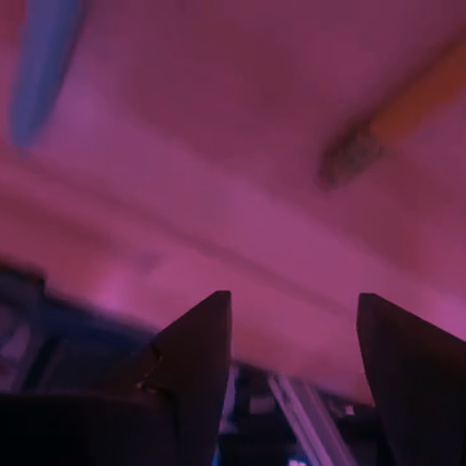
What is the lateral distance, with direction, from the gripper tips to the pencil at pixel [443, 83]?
27 millimeters to the right
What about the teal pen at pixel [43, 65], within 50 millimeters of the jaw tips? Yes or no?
No
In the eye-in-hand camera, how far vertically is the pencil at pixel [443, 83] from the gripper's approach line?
55 millimeters up
